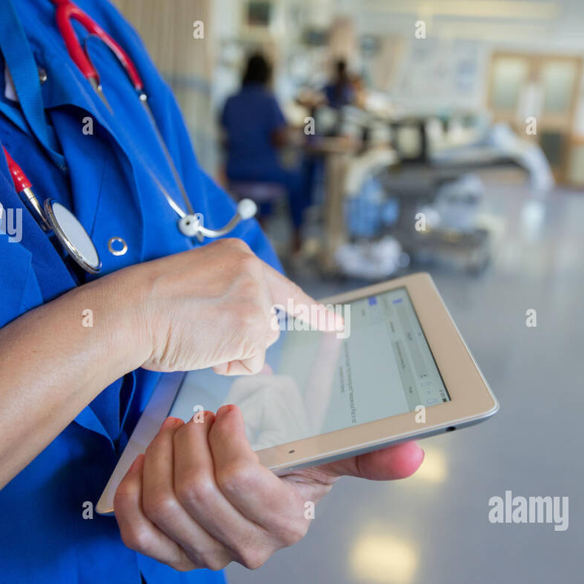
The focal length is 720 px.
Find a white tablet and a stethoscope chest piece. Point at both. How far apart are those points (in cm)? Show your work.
White tablet: at (336, 383), depth ≈ 41.9 cm
Stethoscope chest piece: at (72, 236), depth ≈ 39.3 cm
Offset across the image ≈ 16.6 cm
Depth offset = 41.9 - 39.3 = 2.6 cm
Straight-line distance = √(offset across the image² + depth offset²) = √(16.6² + 2.6²) = 16.8 cm
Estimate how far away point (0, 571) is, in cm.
38.8
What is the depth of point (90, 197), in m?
0.420
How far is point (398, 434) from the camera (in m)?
0.364
